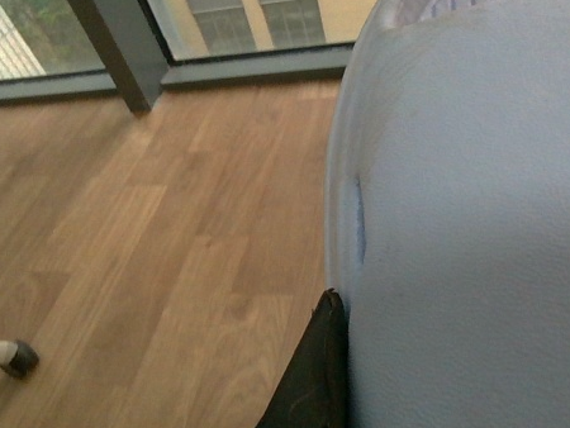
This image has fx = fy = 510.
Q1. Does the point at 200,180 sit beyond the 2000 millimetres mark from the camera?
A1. no

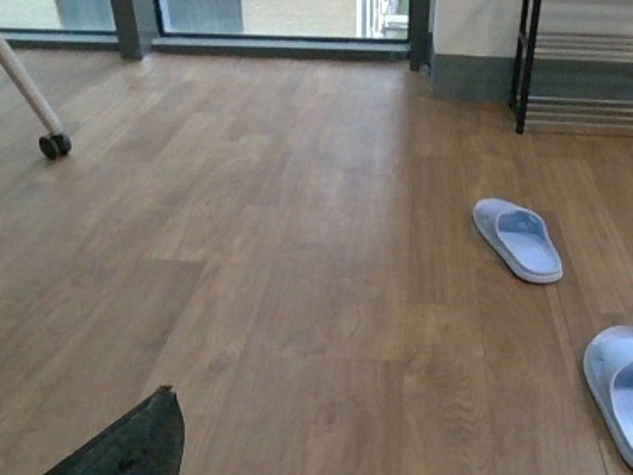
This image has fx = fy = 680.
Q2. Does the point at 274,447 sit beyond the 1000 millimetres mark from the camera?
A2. no

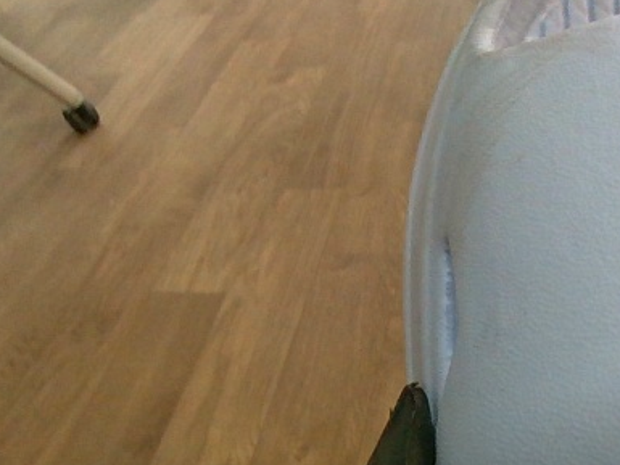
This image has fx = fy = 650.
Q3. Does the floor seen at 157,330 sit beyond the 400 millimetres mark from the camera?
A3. yes

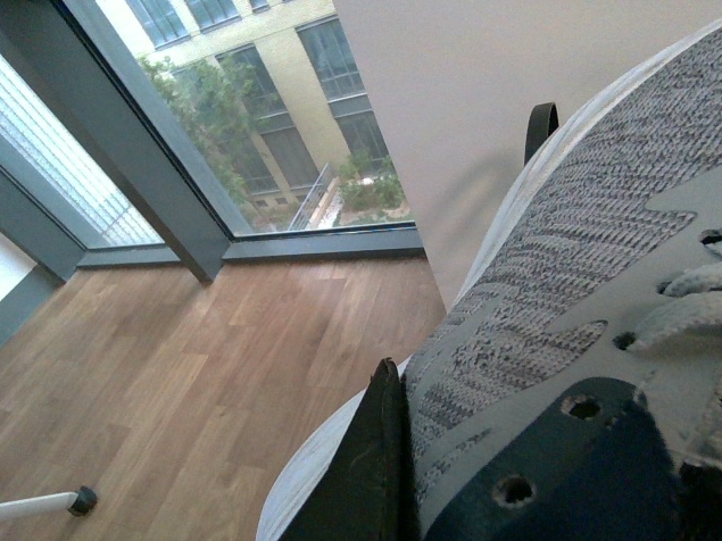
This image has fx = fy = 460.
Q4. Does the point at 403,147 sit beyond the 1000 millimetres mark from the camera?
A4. no

